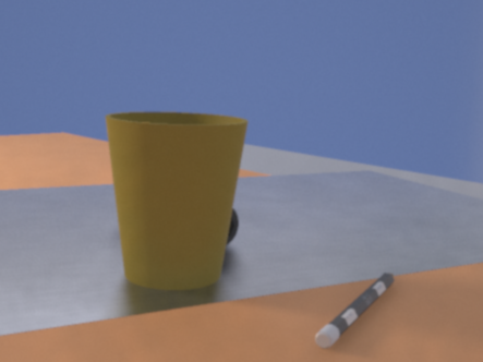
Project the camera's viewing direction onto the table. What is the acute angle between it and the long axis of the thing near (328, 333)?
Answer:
28°
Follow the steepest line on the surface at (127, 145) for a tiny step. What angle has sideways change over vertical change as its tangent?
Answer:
8°
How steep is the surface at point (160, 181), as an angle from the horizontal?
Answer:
83°
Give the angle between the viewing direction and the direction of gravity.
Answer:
80°
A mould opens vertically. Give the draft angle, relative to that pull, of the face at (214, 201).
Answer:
8°
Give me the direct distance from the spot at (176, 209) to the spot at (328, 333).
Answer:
11cm
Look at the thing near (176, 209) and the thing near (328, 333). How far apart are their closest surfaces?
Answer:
9cm
